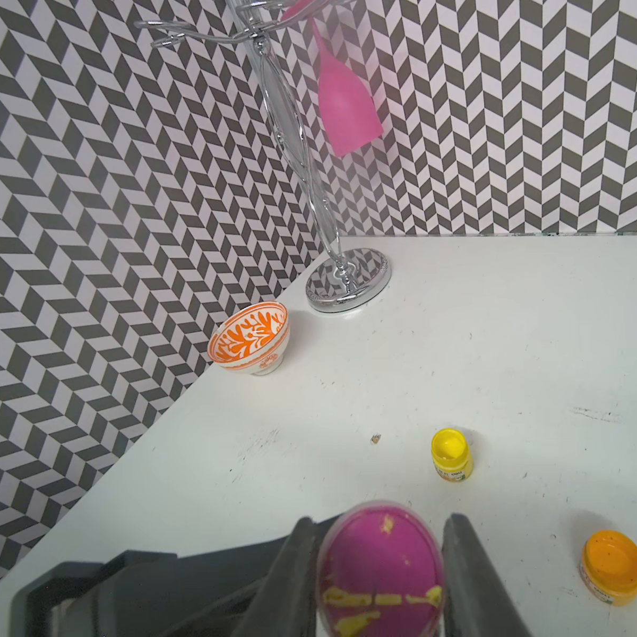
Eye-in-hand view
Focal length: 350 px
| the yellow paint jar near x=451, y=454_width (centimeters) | 3.2 |
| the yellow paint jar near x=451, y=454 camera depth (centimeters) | 30.2 |
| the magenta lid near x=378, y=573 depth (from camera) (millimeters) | 98 |
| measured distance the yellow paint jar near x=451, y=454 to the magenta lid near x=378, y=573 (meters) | 0.219 |
